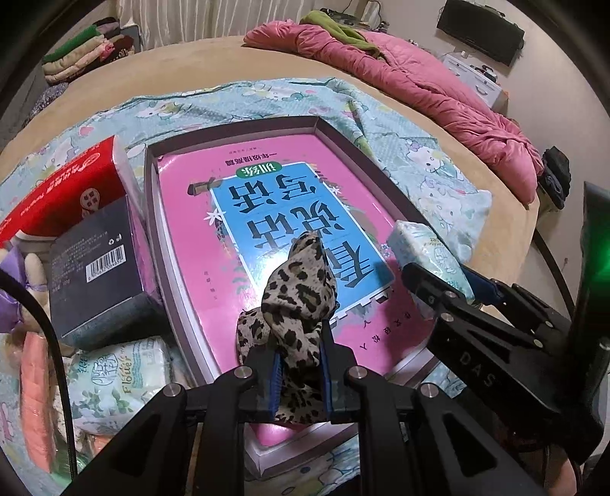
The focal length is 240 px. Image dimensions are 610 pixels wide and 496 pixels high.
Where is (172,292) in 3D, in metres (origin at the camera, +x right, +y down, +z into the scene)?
(-0.089, 0.017, 0.141)

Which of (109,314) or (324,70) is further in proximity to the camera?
(324,70)

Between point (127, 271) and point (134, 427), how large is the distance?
8.2 cm

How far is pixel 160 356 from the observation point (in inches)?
4.38

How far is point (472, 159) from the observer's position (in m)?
0.426

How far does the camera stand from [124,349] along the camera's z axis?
0.104m

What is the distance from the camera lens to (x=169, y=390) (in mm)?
61

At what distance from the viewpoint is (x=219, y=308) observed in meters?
0.157

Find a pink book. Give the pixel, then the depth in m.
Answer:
[236,237], 0.188 m

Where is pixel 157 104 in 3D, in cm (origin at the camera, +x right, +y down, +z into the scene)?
(-27.8, -31.0, 30.1)

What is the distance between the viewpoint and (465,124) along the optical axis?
44.4 centimetres

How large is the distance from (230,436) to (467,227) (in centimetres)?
31.5

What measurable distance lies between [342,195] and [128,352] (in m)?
0.236

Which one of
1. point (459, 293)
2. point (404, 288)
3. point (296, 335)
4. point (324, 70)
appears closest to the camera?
point (296, 335)

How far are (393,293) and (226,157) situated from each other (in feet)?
0.737

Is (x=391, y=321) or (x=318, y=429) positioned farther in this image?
(x=391, y=321)

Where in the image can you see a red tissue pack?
(57, 191)

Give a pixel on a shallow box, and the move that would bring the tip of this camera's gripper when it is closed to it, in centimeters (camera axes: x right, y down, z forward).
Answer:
(151, 168), offset (-15.5, -13.6, 5.8)

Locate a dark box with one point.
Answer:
(95, 267)

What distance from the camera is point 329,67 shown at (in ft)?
1.960

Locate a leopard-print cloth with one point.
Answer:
(296, 305)

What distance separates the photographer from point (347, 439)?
0.114 metres
